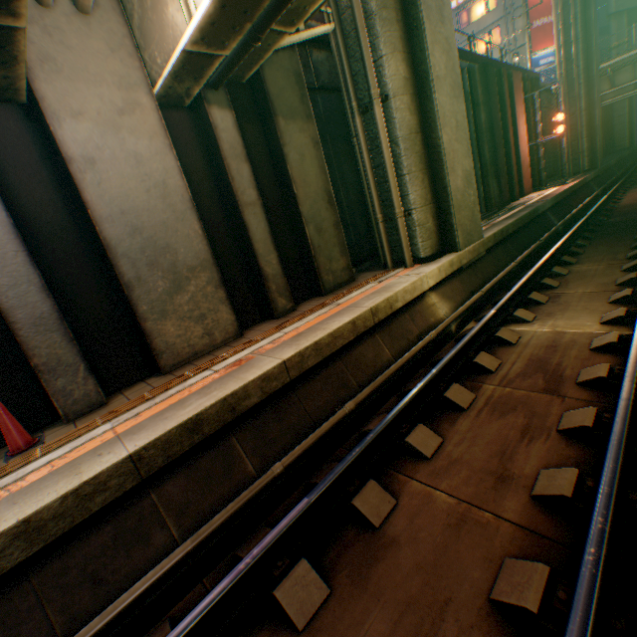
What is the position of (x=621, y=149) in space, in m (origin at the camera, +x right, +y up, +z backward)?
(35.71, 19.88, -37.53)

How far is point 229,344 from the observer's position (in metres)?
5.81

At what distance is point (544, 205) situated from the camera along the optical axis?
42.0ft

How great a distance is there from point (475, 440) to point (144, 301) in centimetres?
499

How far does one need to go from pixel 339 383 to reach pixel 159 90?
5284 mm

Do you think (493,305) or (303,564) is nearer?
(303,564)

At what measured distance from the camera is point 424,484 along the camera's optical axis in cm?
333

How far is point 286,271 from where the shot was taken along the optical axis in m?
7.17

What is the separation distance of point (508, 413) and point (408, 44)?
25.7ft

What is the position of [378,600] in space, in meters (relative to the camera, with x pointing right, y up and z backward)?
(0.46, -2.18, -2.46)

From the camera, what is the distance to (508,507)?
9.37 feet

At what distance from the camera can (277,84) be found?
6.49 metres

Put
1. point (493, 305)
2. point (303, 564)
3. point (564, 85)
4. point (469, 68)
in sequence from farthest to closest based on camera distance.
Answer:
point (564, 85)
point (469, 68)
point (493, 305)
point (303, 564)

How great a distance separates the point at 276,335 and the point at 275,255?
6.23 feet

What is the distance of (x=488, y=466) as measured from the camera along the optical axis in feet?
10.9

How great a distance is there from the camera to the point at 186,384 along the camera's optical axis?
4488mm

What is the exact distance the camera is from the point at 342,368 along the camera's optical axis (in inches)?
200

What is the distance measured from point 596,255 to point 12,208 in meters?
12.4

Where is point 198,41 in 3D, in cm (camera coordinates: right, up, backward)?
(-151, 348, -400)

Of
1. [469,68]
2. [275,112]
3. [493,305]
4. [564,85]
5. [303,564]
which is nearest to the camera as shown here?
[303,564]

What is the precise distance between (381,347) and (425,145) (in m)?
5.17

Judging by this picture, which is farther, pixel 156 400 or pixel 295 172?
pixel 295 172

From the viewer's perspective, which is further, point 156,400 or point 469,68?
point 469,68
